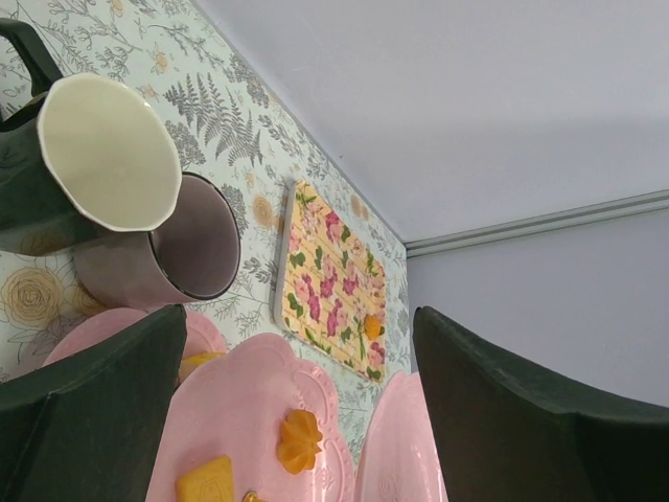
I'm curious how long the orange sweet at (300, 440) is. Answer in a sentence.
The longest side of the orange sweet at (300, 440) is approximately 4.2 centimeters.
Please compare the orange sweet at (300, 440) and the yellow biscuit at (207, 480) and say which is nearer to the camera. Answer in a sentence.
Checking the orange sweet at (300, 440) against the yellow biscuit at (207, 480), the one with less depth is the yellow biscuit.
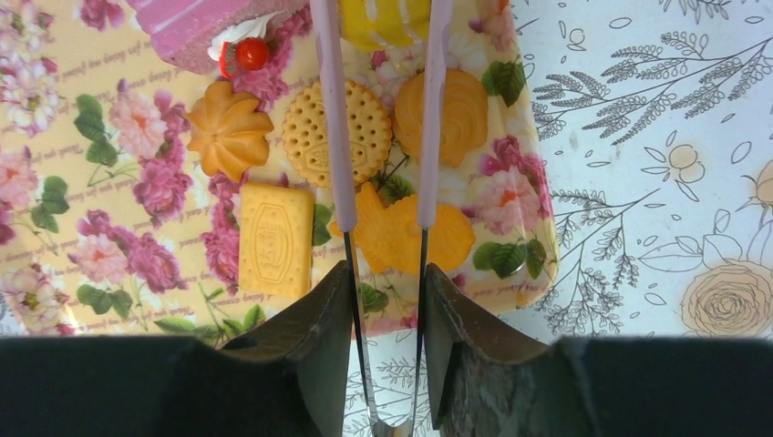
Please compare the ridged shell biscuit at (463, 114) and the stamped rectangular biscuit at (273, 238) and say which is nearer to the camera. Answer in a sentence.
Checking the ridged shell biscuit at (463, 114) against the stamped rectangular biscuit at (273, 238), the one with less depth is the ridged shell biscuit.
